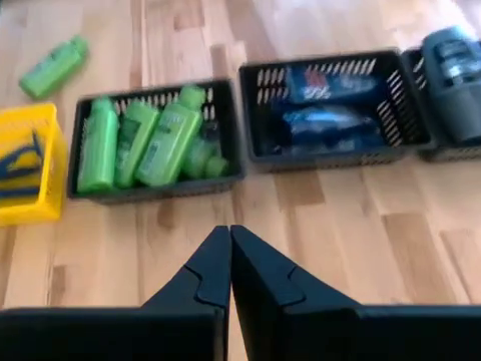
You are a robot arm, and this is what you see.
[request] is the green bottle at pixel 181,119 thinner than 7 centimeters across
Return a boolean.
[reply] true
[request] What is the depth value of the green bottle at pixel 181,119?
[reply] about 29.2 centimeters
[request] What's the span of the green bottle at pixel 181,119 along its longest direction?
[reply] about 9.9 centimeters
